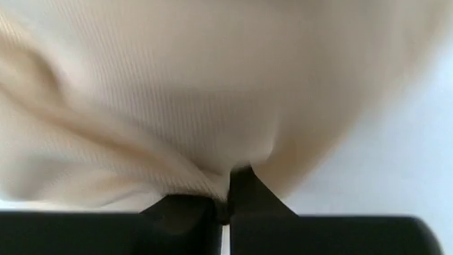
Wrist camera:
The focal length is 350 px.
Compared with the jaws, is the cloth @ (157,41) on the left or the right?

Left

